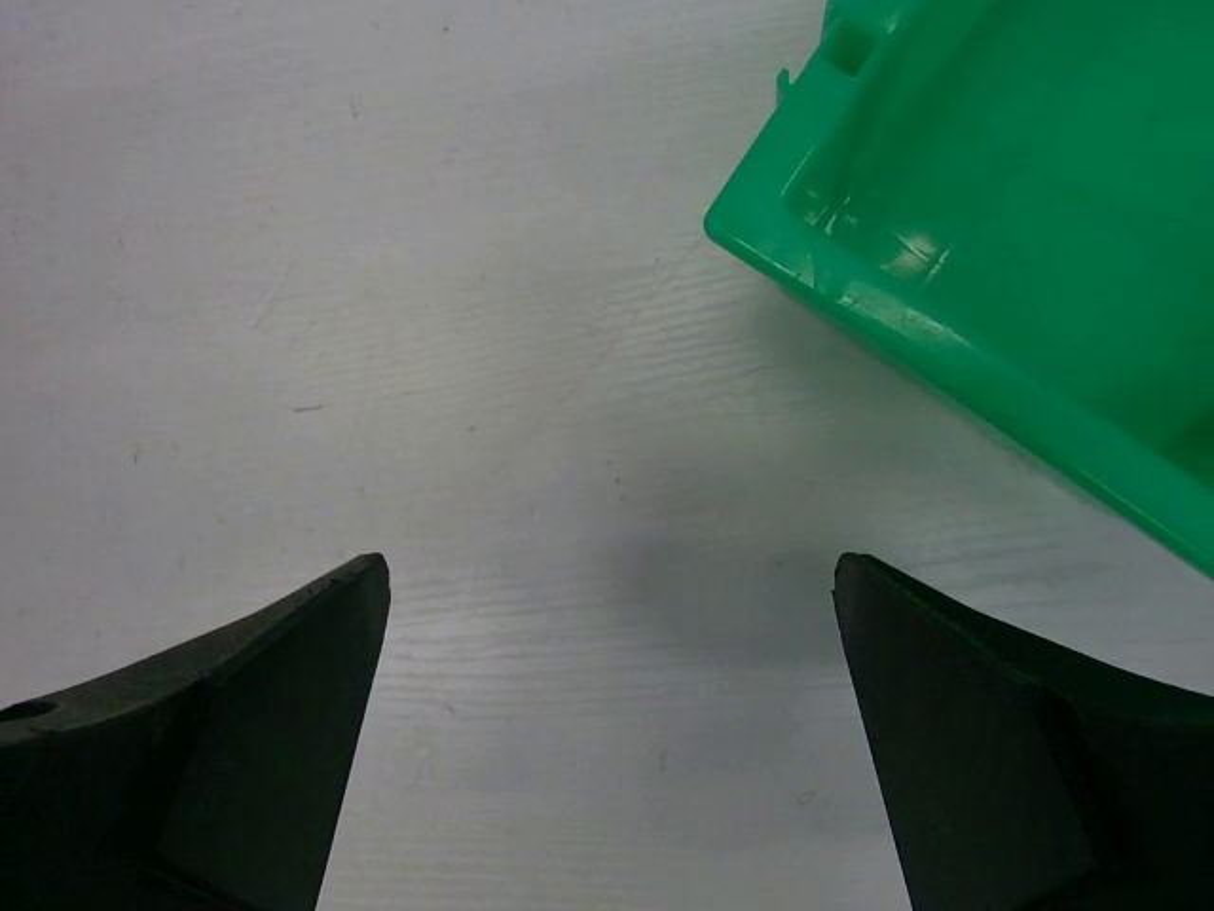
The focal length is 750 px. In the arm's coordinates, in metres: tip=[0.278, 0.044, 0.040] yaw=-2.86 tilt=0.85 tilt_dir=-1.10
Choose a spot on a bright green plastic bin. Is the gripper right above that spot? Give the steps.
Bright green plastic bin: pixel (979, 179)
Spot straight below the gripper: (659, 523)
Error right in the image ≈ 0.079 m
Error up in the image ≈ 0.087 m
Image right, in the arm's axes = (cos(yaw), sin(yaw)) = (cos(-2.86), sin(-2.86)) = (-0.961, -0.278)
Image up, in the arm's axes = (-sin(yaw), cos(yaw)) = (0.278, -0.961)
Move = error right * image right + error up * image up = 0.079 * (-0.961, -0.278) + 0.087 * (0.278, -0.961) = (-0.052, -0.106) m
New position = tip + move = (0.278, 0.044) + (-0.052, -0.106) = (0.226, -0.062) m
Distance to move = sqrt((-0.052)^2 + (-0.106)^2) = 0.118 m
Lined up (within 0.02 m)? 0.118 >= 0.02, so no
